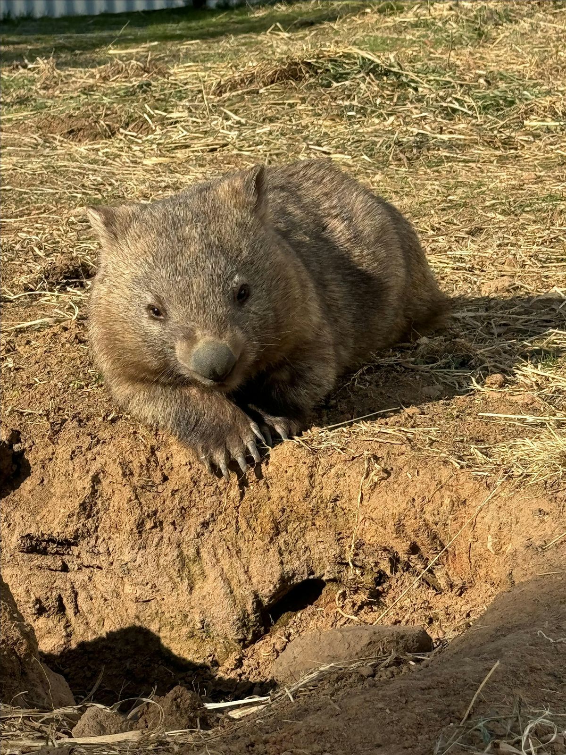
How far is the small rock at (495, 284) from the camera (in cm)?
611.7
